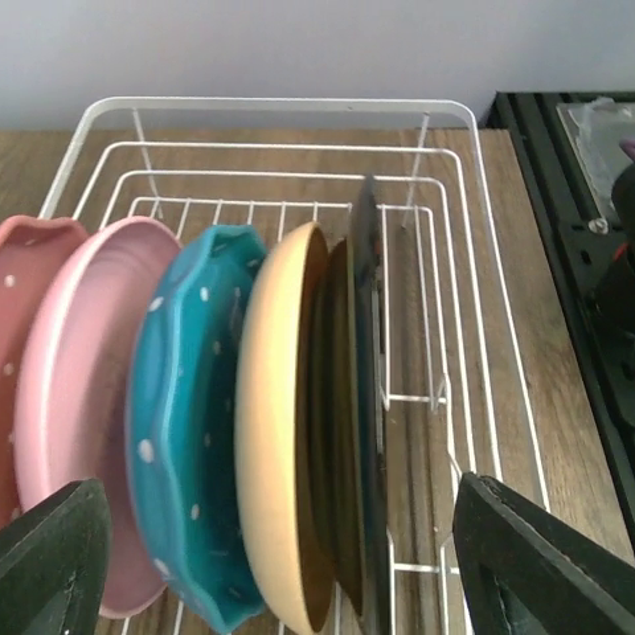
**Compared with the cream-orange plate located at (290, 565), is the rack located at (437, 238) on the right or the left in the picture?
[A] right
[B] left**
[A] right

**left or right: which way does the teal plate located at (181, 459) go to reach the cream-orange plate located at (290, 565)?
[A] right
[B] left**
[A] right

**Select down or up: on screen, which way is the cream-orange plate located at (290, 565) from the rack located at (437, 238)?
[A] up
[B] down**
[B] down

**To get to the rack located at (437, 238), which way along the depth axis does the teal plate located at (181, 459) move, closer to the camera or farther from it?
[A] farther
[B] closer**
[A] farther

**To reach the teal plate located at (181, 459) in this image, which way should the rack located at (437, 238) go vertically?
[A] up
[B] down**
[B] down

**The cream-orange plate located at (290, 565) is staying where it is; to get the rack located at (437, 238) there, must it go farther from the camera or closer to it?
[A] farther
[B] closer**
[B] closer

